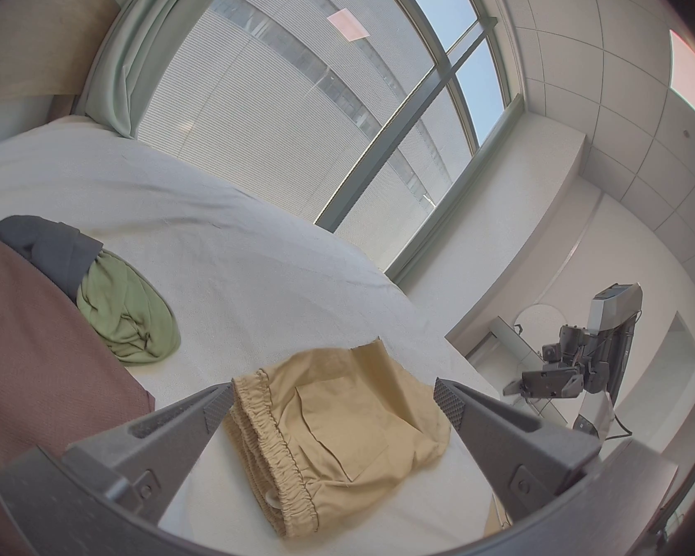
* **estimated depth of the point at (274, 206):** 109 centimeters
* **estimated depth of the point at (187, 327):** 23 centimeters
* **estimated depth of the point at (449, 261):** 204 centimeters
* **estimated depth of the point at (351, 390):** 31 centimeters
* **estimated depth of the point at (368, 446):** 22 centimeters
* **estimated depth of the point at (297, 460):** 15 centimeters
